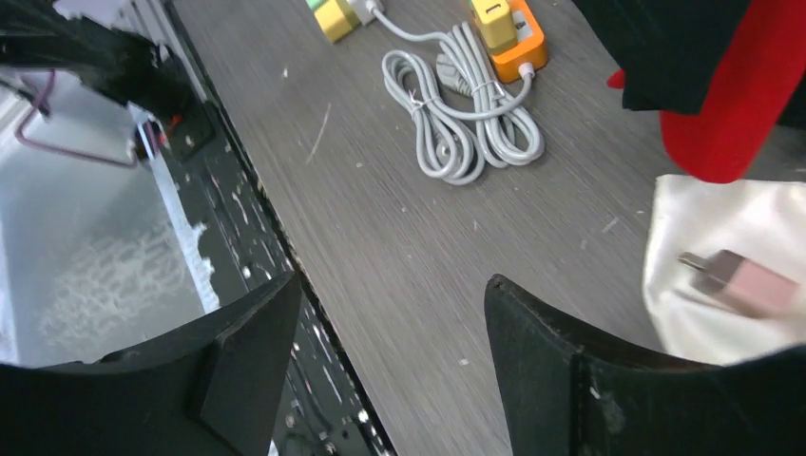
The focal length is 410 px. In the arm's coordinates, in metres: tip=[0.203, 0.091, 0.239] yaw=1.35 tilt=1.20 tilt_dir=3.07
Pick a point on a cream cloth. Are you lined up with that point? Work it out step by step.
Cream cloth: at (694, 228)
Spot straight below the gripper: (491, 327)
Offset right in the picture: about 0.161 m
Offset up in the picture: about 0.068 m
Picture right, in the arm's axes = (cos(yaw), sin(yaw)) = (cos(1.35), sin(1.35)) = (0.219, 0.976)
Picture up, in the arm's axes = (-sin(yaw), cos(yaw)) = (-0.976, 0.219)
Move = offset right * picture right + offset up * picture up = 0.161 * (0.219, 0.976) + 0.068 * (-0.976, 0.219) = (-0.031, 0.172) m
New position = tip + move = (0.203, 0.091) + (-0.031, 0.172) = (0.172, 0.263) m
Distance to move = sqrt((-0.031)^2 + 0.172^2) = 0.175 m
Lined up (within 0.02 m)? 0.175 >= 0.02, so no
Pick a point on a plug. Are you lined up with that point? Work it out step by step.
Plug: at (739, 280)
Spot straight below the gripper: (491, 327)
Offset right in the picture: about 0.171 m
Offset up in the picture: about 0.021 m
Picture right, in the arm's axes = (cos(yaw), sin(yaw)) = (cos(1.35), sin(1.35)) = (0.219, 0.976)
Picture up, in the arm's axes = (-sin(yaw), cos(yaw)) = (-0.976, 0.219)
Move = offset right * picture right + offset up * picture up = 0.171 * (0.219, 0.976) + 0.021 * (-0.976, 0.219) = (0.017, 0.171) m
New position = tip + move = (0.203, 0.091) + (0.017, 0.171) = (0.220, 0.262) m
Distance to move = sqrt(0.017^2 + 0.171^2) = 0.172 m
Lined up (within 0.02 m)? 0.172 >= 0.02, so no
